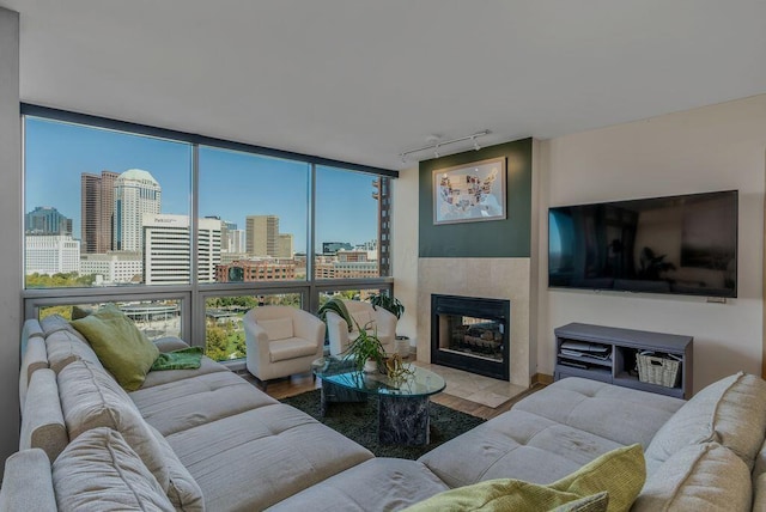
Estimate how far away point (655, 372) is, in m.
2.850
